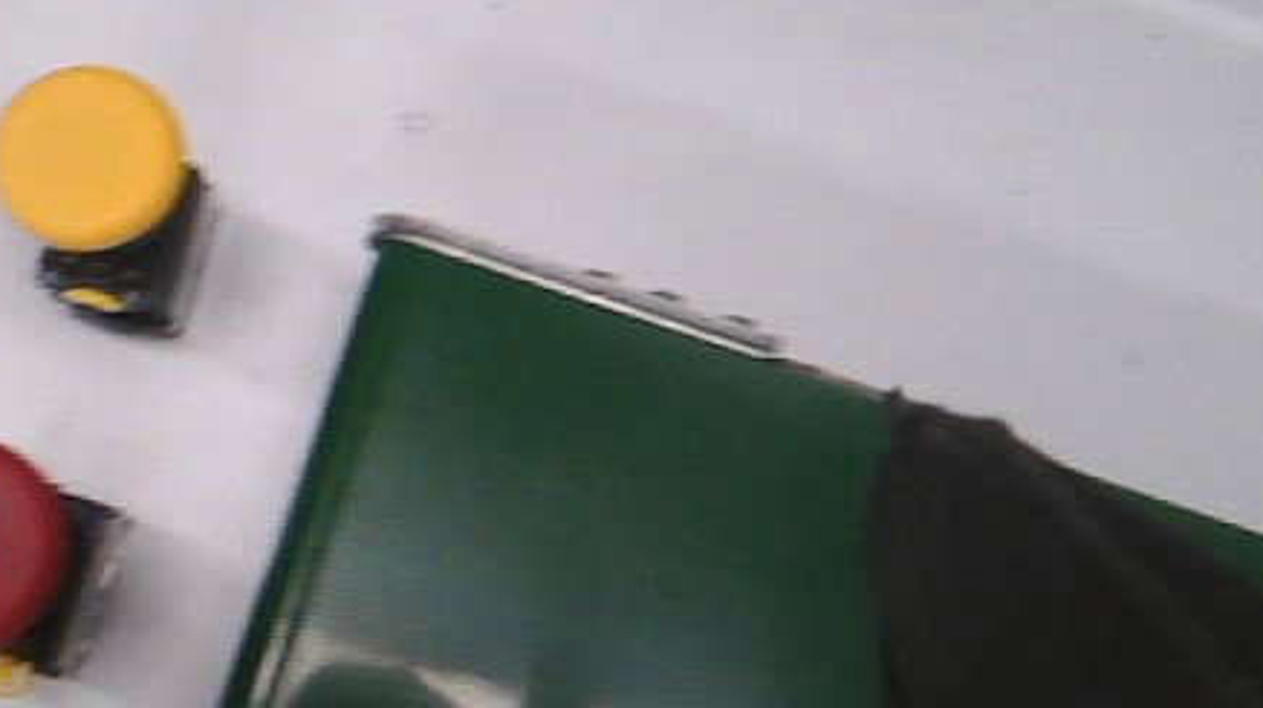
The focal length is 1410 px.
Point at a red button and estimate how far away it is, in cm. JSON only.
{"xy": [27, 521], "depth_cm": 24.7}
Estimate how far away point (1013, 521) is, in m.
0.091
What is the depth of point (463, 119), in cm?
35.5
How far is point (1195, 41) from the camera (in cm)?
37.1
